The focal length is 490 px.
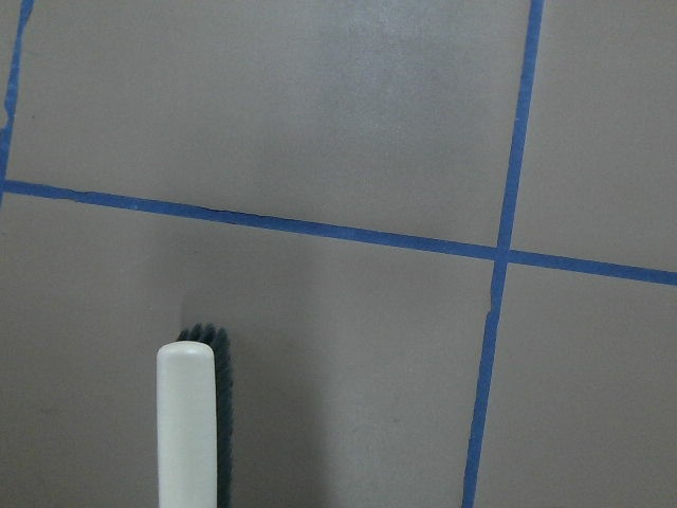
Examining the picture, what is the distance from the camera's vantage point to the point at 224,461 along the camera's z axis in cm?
38.1

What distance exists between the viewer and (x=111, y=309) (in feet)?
1.264

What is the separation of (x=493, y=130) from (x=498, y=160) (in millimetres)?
23

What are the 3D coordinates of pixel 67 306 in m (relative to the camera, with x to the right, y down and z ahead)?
(-0.215, 0.043, 0.386)

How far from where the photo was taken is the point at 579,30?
38.1 centimetres

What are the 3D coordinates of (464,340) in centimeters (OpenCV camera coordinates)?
(9.7, 6.8, 38.0)

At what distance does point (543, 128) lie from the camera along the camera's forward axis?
0.381 m

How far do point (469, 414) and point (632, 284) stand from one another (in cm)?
16.2

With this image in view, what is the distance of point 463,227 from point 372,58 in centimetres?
15.0

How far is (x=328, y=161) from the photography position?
15.09 inches

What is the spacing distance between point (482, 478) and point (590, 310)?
0.155 m

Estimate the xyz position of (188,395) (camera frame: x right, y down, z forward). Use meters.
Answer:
(-0.102, 0.096, 0.329)

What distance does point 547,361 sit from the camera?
1.243 ft

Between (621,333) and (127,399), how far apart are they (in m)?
0.388

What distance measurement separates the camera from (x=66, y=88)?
0.388 m

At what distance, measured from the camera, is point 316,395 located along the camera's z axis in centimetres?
38.1

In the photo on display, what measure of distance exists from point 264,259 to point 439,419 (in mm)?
184

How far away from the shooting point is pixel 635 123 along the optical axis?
0.379m
